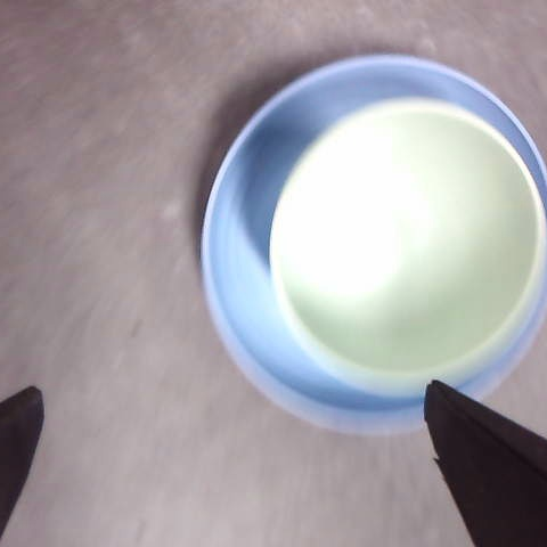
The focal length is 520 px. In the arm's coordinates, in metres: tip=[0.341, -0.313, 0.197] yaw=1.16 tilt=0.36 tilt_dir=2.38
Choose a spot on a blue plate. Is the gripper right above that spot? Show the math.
Blue plate: pixel (254, 331)
Spot straight below the gripper: (200, 321)
Offset right in the image ≈ 0.030 m
Offset up in the image ≈ -0.006 m
Image right, in the arm's axes = (cos(yaw), sin(yaw)) = (cos(1.16), sin(1.16)) = (0.399, 0.917)
Image up, in the arm's axes = (-sin(yaw), cos(yaw)) = (-0.917, 0.399)
Move = offset right * image right + offset up * image up = 0.030 * (0.399, 0.917) + (-0.006) * (-0.917, 0.399) = (0.017, 0.025) m
Target = tip + move = (0.341, -0.313) + (0.017, 0.025) = (0.358, -0.288) m
Length of the move = sqrt(0.017^2 + 0.025^2) = 0.030 m
Lined up (within 0.02 m)? 0.030 >= 0.02, so no
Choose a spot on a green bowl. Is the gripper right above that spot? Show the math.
Green bowl: pixel (408, 228)
Spot straight below the gripper: (200, 321)
Offset right in the image ≈ 0.120 m
Offset up in the image ≈ 0.051 m
Image right, in the arm's axes = (cos(yaw), sin(yaw)) = (cos(1.16), sin(1.16)) = (0.399, 0.917)
Image up, in the arm's axes = (-sin(yaw), cos(yaw)) = (-0.917, 0.399)
Move = offset right * image right + offset up * image up = 0.120 * (0.399, 0.917) + 0.051 * (-0.917, 0.399) = (0.001, 0.130) m
Target = tip + move = (0.341, -0.313) + (0.001, 0.130) = (0.342, -0.183) m
Length of the move = sqrt(0.001^2 + 0.130^2) = 0.130 m
Lined up (within 0.02 m)? 0.130 >= 0.02, so no
